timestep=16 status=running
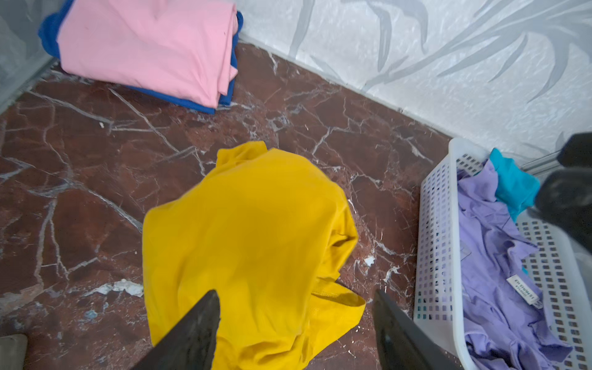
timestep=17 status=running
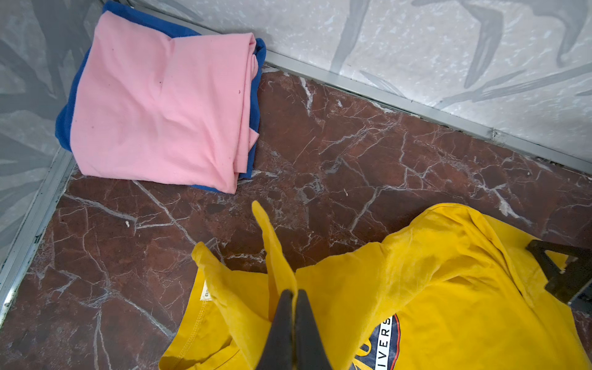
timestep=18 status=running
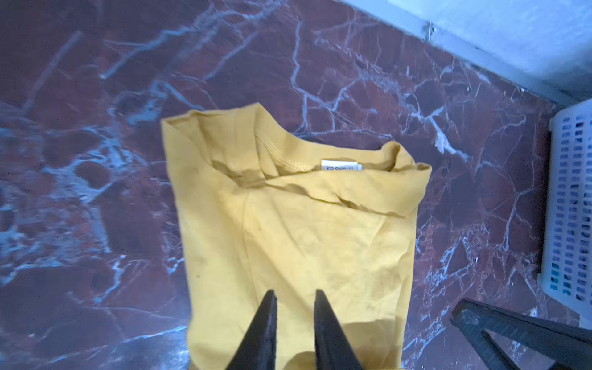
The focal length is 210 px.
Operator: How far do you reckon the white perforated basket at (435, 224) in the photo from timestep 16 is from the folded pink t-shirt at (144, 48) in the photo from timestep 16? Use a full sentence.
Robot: The folded pink t-shirt at (144, 48) in the photo from timestep 16 lies at a distance from the white perforated basket at (435, 224) in the photo from timestep 16 of about 53 cm.
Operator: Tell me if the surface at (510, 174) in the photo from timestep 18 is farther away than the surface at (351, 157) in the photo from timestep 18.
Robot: Yes
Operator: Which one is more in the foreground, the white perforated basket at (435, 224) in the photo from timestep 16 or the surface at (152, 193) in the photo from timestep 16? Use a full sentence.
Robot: Out of the white perforated basket at (435, 224) in the photo from timestep 16 and the surface at (152, 193) in the photo from timestep 16, closest to the camera is the surface at (152, 193) in the photo from timestep 16.
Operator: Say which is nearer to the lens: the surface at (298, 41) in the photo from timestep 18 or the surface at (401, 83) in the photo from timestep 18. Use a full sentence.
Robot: In the comparison between the surface at (298, 41) in the photo from timestep 18 and the surface at (401, 83) in the photo from timestep 18, the closer to the camera is the surface at (298, 41) in the photo from timestep 18.
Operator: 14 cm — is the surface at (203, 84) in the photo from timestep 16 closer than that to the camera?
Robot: No
